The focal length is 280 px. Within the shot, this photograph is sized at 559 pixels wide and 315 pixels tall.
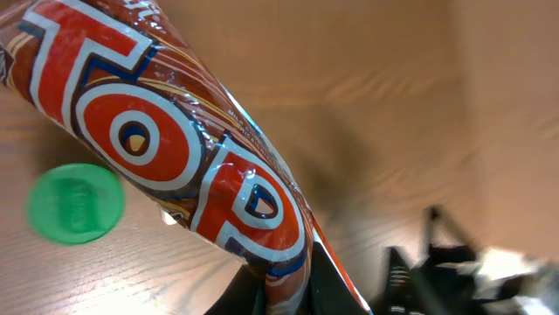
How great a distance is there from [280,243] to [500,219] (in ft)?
3.098

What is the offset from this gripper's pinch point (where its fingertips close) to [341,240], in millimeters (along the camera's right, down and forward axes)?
(105, 107, 391)

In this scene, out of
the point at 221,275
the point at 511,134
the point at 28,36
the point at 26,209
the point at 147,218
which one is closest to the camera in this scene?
the point at 28,36

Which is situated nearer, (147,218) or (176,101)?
(176,101)

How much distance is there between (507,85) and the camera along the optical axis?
68.9 cm

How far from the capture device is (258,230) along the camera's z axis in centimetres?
6.8

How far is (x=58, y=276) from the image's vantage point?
0.279 meters

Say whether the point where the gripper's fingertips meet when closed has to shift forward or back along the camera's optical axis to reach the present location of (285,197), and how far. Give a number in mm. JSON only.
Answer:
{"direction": "back", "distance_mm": 21}

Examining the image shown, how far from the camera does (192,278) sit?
1.149 feet

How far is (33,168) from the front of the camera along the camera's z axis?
0.270 meters

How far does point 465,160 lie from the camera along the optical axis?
0.726m

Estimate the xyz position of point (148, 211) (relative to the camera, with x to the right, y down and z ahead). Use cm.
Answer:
(-15.4, 6.1, 32.5)

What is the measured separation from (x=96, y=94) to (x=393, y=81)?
1.938ft

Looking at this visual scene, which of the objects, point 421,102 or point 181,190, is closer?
point 181,190

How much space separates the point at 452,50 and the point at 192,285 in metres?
0.776

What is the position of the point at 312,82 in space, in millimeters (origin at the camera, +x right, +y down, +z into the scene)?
(50, -121, 458)

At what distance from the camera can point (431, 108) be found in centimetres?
64.7

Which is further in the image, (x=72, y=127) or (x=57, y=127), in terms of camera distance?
(x=57, y=127)

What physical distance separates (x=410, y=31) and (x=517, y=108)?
34.6 centimetres

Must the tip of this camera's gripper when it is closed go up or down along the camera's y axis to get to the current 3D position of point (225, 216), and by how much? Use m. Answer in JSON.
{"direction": "up", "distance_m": 0.020}

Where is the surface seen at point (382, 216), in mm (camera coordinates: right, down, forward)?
(194, 113, 545)

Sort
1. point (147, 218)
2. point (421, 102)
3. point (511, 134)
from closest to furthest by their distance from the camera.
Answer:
1. point (147, 218)
2. point (421, 102)
3. point (511, 134)

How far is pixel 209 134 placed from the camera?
69mm

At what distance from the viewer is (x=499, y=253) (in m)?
0.802

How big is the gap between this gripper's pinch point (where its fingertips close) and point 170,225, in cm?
28.0

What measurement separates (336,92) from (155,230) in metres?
0.349

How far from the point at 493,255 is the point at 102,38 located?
1.037 meters
